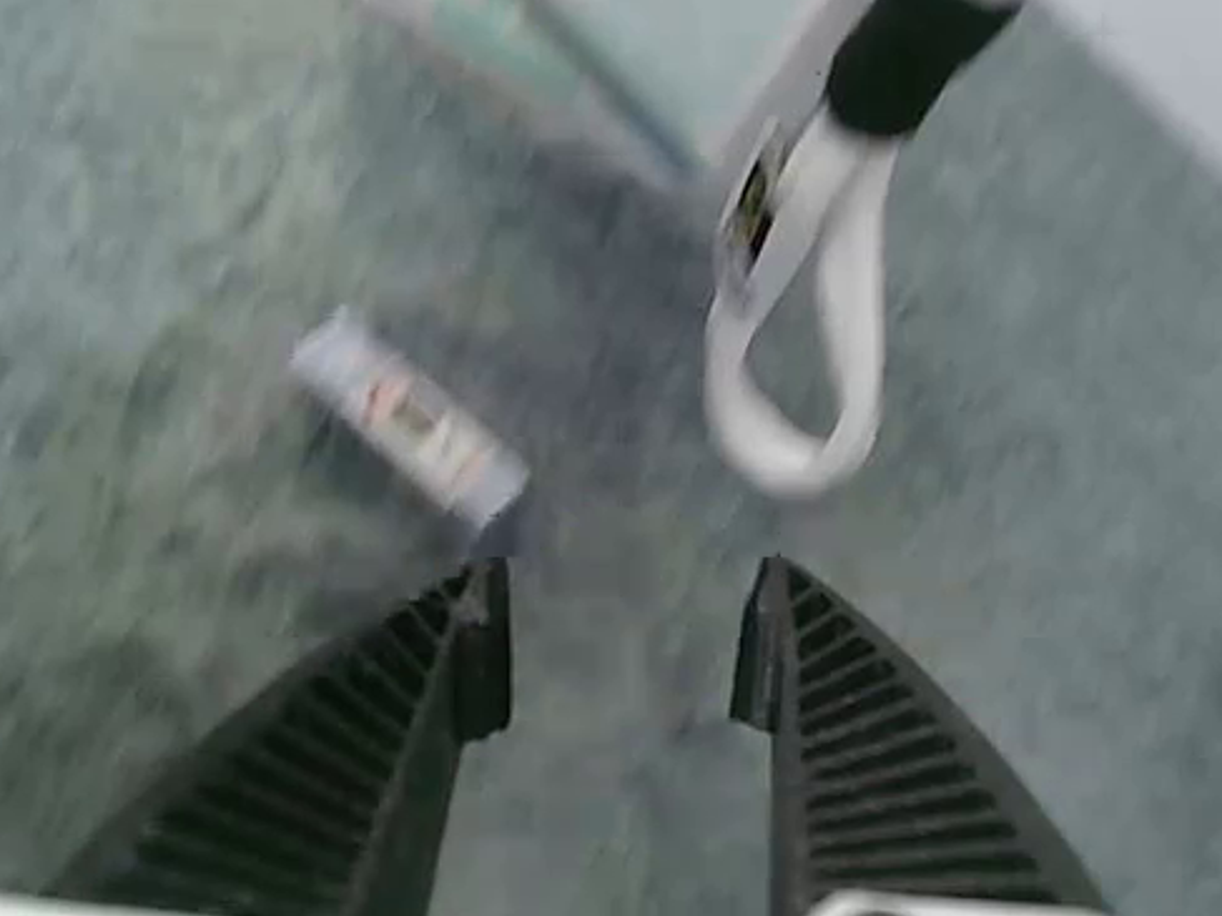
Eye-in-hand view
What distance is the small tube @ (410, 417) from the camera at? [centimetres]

About 26.3 centimetres.

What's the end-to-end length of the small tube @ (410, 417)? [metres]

About 0.065 metres.

